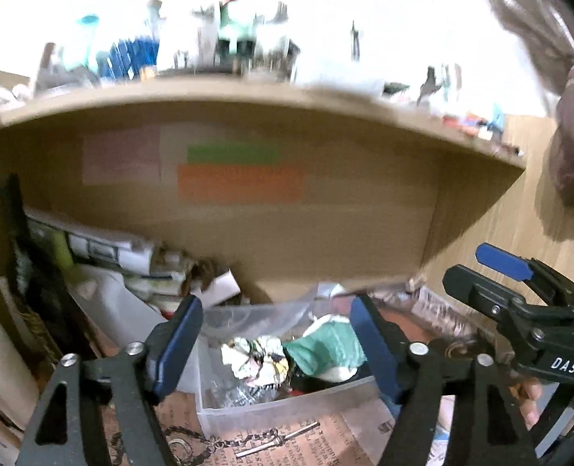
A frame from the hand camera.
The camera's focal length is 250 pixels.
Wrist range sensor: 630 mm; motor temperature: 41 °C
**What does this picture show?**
Two black gripper fingers are in front of a clear plastic bin holding crumpled cloth-like items on a cluttered desk, with a wooden shelf full of assorted objects above.

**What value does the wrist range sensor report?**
The wrist range sensor reports 630 mm.

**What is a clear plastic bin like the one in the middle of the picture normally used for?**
It is normally used for storing and carrying loose items.

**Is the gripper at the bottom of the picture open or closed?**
It is open.

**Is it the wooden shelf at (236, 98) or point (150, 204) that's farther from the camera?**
point (150, 204)

